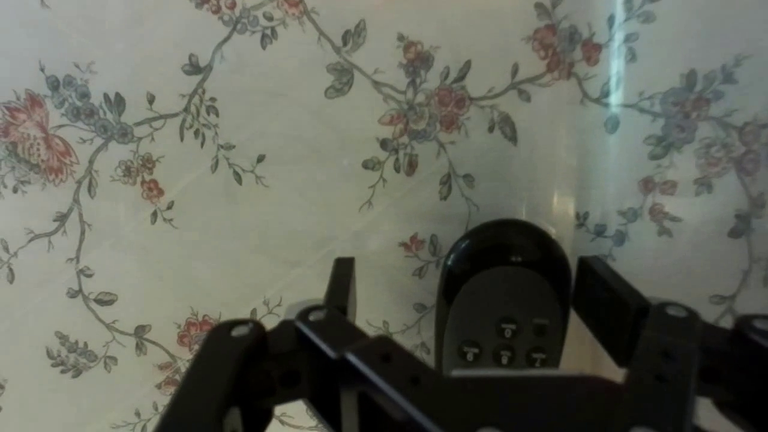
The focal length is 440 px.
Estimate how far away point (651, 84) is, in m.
0.175
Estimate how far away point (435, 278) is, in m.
0.187
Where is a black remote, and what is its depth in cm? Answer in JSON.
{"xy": [502, 309], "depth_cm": 15.4}
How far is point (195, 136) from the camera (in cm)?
18.4
